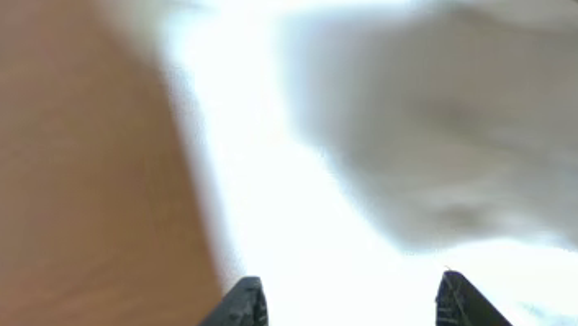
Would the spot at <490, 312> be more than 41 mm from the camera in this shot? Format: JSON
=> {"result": true}
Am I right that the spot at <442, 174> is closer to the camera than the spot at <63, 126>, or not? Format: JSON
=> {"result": true}
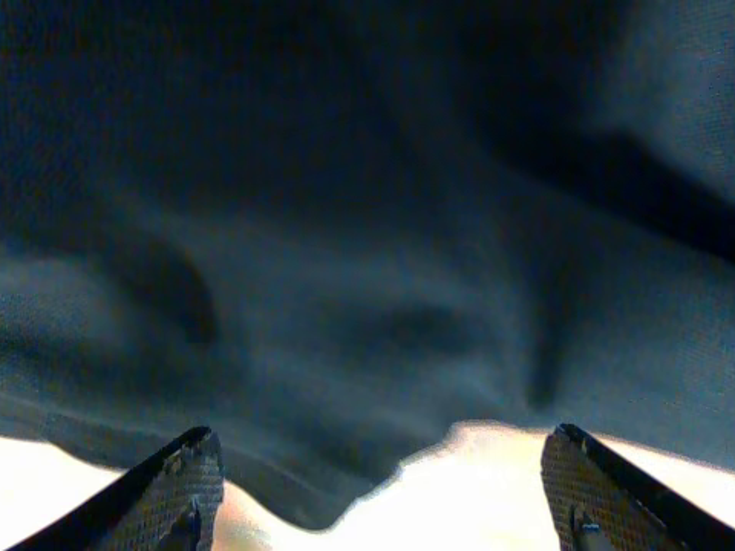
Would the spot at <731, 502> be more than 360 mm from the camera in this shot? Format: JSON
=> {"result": false}
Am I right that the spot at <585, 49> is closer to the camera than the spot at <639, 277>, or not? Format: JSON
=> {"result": true}
